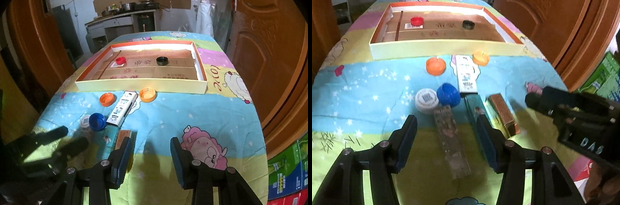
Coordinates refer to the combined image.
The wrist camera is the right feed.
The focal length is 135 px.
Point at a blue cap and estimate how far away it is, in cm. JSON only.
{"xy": [448, 94], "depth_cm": 16.0}
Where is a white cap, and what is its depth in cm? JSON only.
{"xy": [427, 99], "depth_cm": 15.5}
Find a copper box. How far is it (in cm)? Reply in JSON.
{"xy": [501, 116], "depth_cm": 14.6}
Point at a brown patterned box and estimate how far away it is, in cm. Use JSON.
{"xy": [450, 139], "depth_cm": 12.1}
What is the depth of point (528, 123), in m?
0.161
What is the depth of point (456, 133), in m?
0.126
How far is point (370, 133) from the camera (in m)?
0.124
